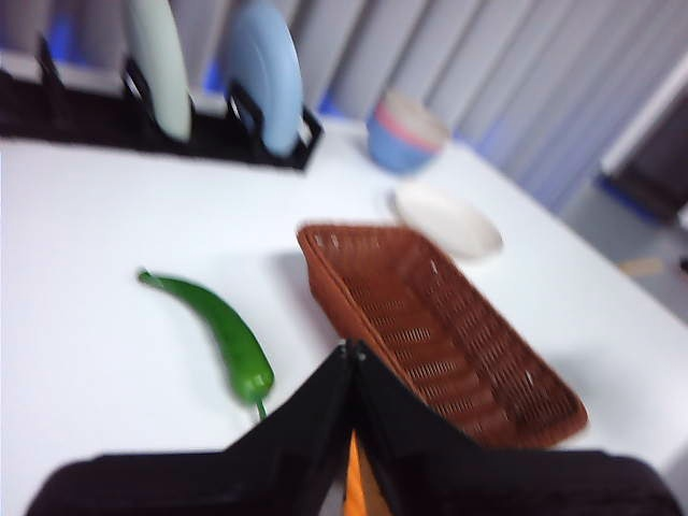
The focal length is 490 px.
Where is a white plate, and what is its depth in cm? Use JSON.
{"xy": [446, 218], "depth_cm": 83.1}
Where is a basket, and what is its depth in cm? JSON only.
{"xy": [441, 324], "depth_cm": 53.5}
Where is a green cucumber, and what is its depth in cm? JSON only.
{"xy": [220, 328], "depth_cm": 39.9}
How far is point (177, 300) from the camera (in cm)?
43.6
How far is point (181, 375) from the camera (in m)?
0.379
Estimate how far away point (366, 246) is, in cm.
54.5
